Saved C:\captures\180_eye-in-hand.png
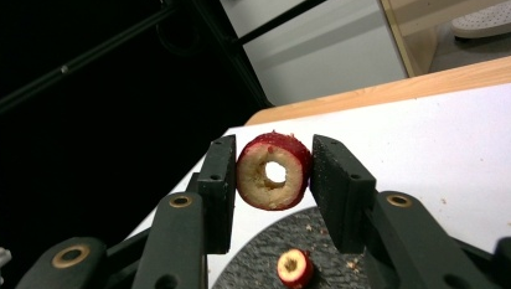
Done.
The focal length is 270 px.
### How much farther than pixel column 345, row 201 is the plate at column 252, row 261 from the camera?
about 18.5 centimeters

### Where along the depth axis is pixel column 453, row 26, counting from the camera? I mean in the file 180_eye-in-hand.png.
about 161.0 centimeters

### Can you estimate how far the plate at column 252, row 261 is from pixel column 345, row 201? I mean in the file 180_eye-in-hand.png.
about 21.0 centimeters

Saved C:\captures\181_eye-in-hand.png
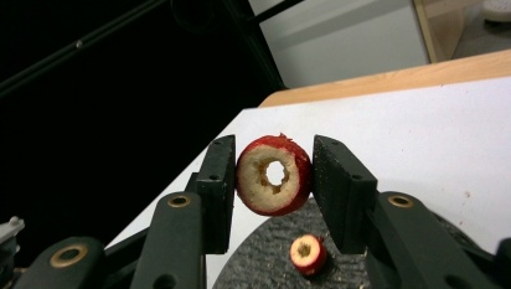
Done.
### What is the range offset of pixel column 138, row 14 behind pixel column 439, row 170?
about 99.2 centimeters

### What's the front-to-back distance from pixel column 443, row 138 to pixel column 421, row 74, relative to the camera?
about 14.2 centimeters

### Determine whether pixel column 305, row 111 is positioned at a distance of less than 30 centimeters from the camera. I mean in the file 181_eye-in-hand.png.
no

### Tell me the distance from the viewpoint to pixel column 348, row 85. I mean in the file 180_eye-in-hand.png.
about 163.7 centimeters

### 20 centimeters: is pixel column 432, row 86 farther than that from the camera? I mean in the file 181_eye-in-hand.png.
yes

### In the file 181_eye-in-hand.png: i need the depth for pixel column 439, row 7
about 124.3 centimeters

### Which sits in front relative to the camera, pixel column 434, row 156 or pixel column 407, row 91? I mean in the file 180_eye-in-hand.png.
pixel column 434, row 156

